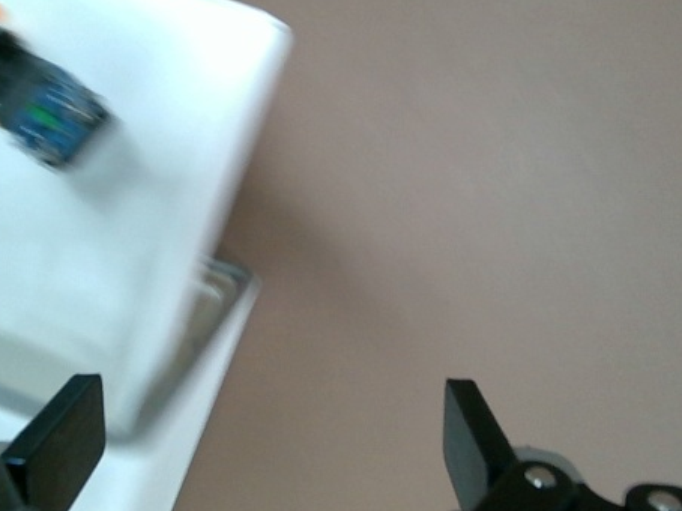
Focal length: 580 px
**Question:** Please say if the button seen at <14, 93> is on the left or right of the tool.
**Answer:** Left, judging by the image.

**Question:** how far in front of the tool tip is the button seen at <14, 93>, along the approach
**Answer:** 9.8 centimetres from the fingertips.

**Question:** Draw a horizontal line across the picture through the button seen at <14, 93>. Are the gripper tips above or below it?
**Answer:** In the picture, the gripper tips are below the button seen at <14, 93>.

